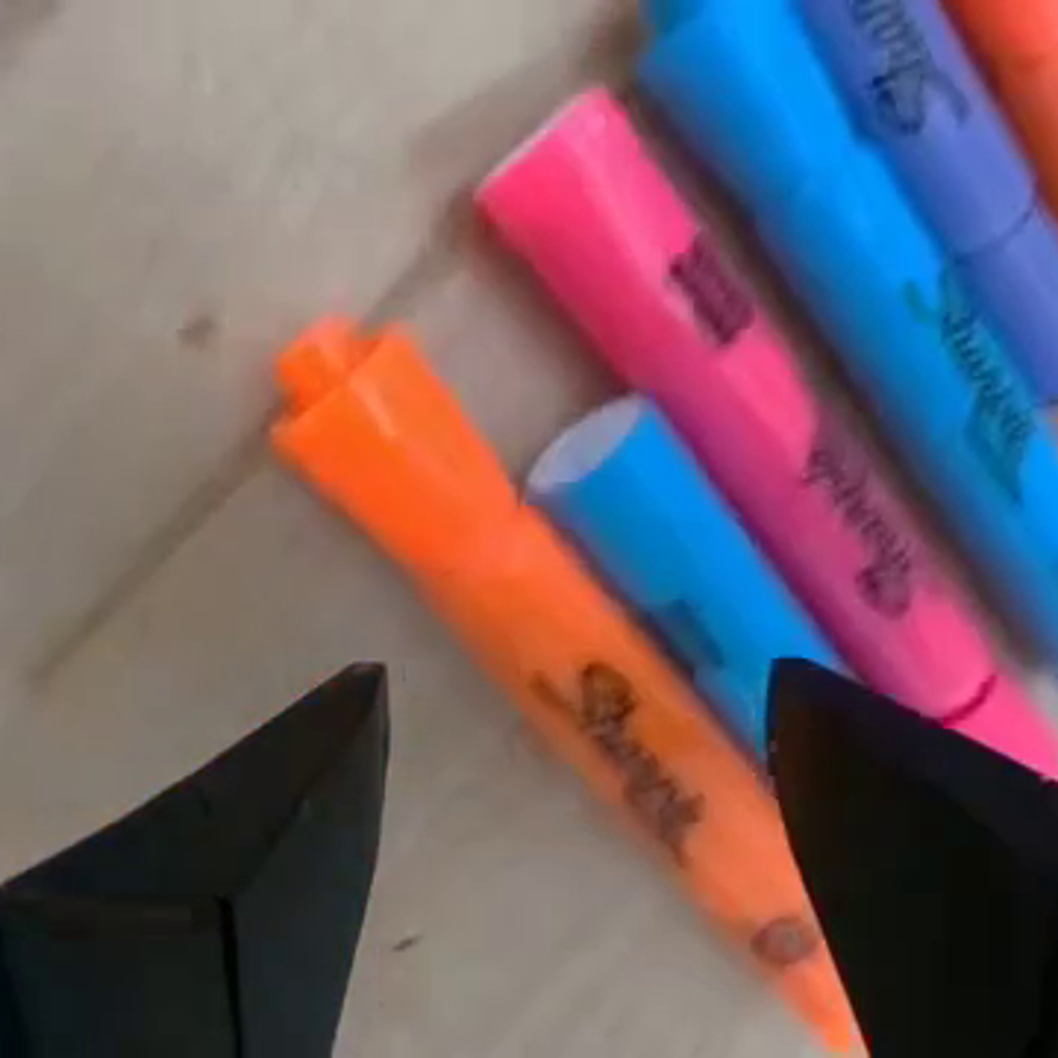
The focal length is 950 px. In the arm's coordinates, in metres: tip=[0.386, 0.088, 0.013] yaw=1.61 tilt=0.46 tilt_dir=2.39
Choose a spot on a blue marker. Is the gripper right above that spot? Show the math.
Blue marker: at (730, 72)
Going straight down, the gripper lands at: (568, 695)
Gap right in the image: about 0.017 m
Gap up in the image: about 0.069 m
Image right, in the arm's axes = (cos(yaw), sin(yaw)) = (cos(1.61), sin(1.61)) = (-0.039, 0.999)
Image up, in the arm's axes = (-sin(yaw), cos(yaw)) = (-0.999, -0.039)
Move = gap right * image right + gap up * image up = 0.017 * (-0.039, 0.999) + 0.069 * (-0.999, -0.039) = (-0.070, 0.014) m
Goal = tip + move = (0.386, 0.088) + (-0.070, 0.014) = (0.316, 0.102) m
Length of the move = sqrt((-0.070)^2 + 0.014^2) = 0.071 m
Lined up (within 0.02 m)? 0.071 >= 0.02, so no
